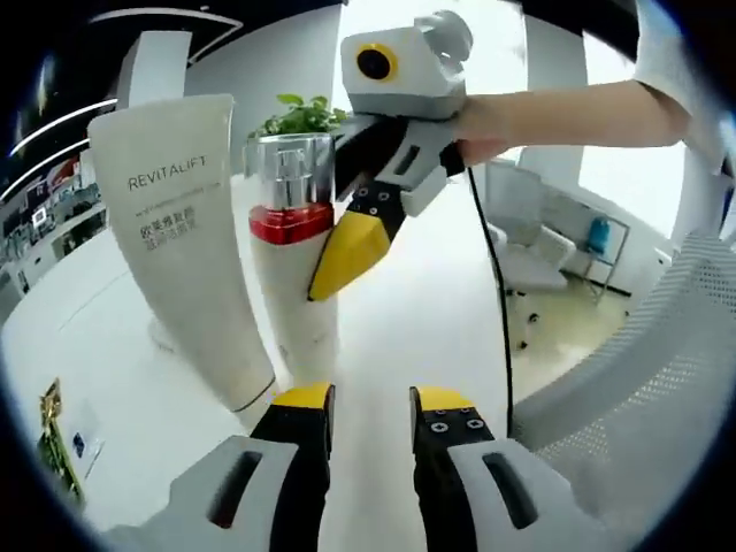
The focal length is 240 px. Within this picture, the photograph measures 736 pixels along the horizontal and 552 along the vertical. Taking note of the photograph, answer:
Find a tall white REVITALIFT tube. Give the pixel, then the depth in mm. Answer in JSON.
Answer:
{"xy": [182, 247], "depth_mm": 68}

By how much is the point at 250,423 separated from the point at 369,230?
0.145 m

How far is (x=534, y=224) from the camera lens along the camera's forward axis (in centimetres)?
125.1

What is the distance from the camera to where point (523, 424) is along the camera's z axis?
0.432ft

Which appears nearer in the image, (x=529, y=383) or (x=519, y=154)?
(x=529, y=383)

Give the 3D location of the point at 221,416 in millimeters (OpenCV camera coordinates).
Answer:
(-111, 104, 131)

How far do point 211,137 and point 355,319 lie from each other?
0.201 m

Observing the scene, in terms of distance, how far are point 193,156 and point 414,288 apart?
262mm

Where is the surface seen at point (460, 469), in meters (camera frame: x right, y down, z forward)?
(0.024, 0.052, 0.047)

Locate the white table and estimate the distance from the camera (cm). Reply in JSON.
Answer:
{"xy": [391, 322], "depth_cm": 23.7}

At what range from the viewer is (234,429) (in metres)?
0.125

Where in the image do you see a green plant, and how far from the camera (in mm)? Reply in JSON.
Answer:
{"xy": [301, 115], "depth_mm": 660}

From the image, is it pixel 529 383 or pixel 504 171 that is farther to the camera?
pixel 504 171

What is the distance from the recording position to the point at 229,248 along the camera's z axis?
89 millimetres

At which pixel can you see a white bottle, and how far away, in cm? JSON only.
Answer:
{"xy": [294, 270], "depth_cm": 11.3}

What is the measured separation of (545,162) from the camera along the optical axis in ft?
5.073

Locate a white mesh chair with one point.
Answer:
(644, 368)

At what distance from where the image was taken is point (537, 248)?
1342 millimetres

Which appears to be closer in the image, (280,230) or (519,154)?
(280,230)

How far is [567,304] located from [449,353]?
212.7cm

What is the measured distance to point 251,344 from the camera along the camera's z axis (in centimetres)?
11.1

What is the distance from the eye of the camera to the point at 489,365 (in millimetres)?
192
